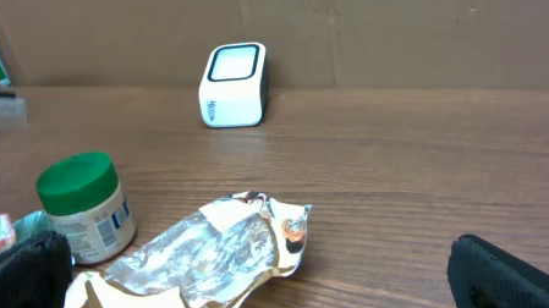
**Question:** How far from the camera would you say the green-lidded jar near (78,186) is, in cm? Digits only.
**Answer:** 32.8

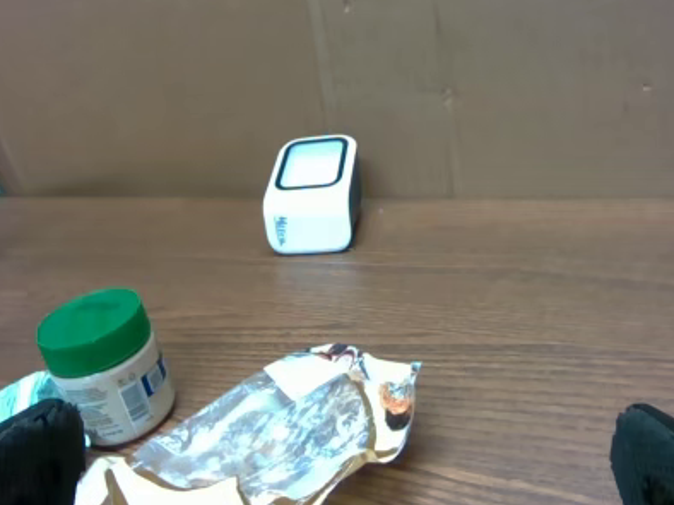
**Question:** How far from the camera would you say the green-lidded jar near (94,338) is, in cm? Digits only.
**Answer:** 32.9

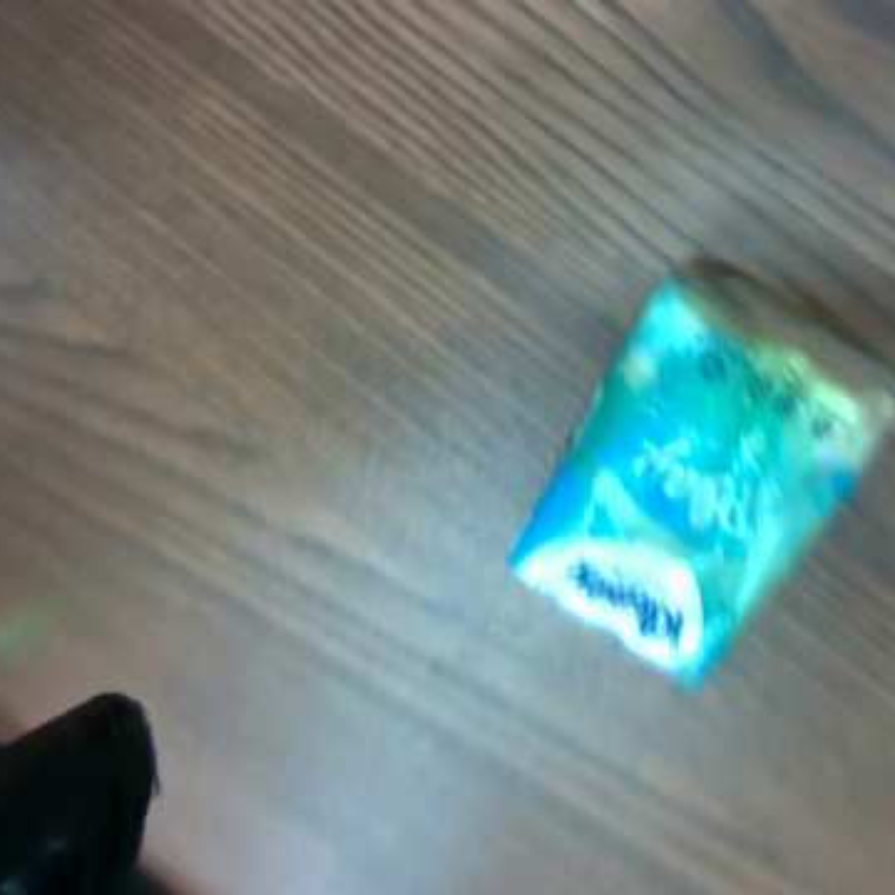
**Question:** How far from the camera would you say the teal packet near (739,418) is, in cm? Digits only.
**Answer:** 14.6

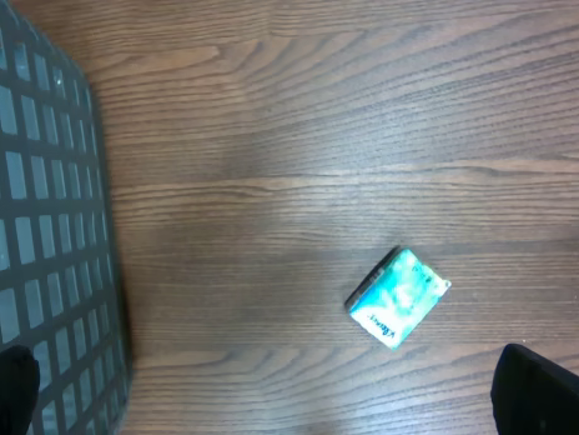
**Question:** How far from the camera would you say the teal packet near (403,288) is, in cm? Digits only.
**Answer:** 33.5

